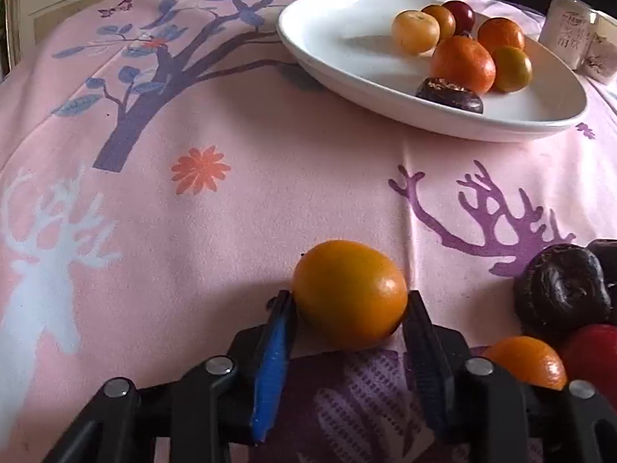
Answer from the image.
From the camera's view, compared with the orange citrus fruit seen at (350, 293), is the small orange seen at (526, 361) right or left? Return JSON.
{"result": "right"}
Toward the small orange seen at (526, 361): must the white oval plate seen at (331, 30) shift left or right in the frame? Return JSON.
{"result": "right"}
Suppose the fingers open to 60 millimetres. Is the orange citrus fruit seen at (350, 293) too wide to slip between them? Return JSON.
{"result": false}
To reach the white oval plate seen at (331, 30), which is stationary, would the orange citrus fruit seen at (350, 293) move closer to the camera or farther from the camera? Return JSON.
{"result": "farther"}
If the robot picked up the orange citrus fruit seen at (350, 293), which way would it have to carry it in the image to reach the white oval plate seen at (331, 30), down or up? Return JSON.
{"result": "up"}
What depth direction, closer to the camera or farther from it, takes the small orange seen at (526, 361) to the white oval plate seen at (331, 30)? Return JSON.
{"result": "farther"}
